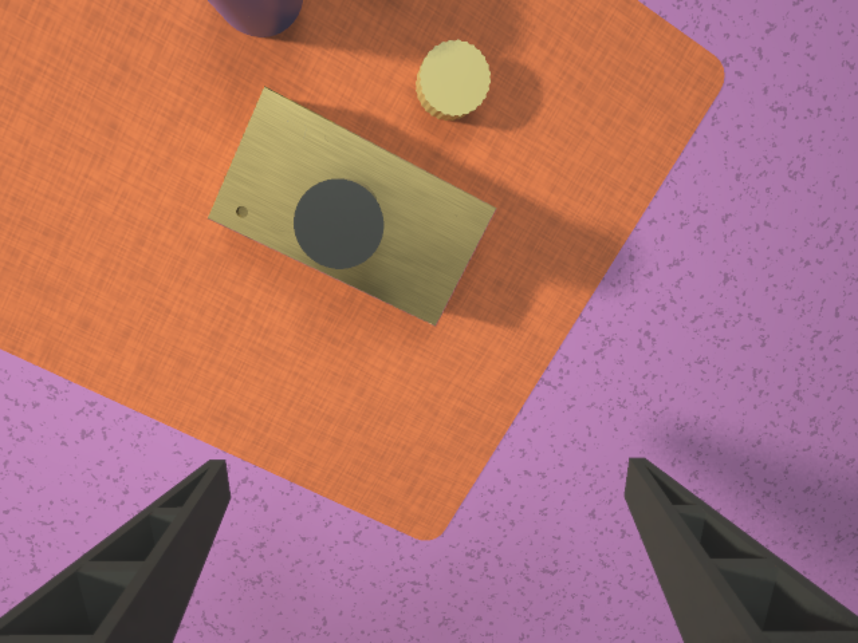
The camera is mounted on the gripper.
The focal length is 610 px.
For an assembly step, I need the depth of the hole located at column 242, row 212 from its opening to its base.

0.5cm

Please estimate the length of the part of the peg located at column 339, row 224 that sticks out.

5.8cm

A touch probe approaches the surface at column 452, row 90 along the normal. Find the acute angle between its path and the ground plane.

90 deg

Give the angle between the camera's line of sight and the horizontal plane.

75 deg

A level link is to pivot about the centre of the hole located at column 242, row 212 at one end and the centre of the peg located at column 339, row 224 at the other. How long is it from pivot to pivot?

4.1cm

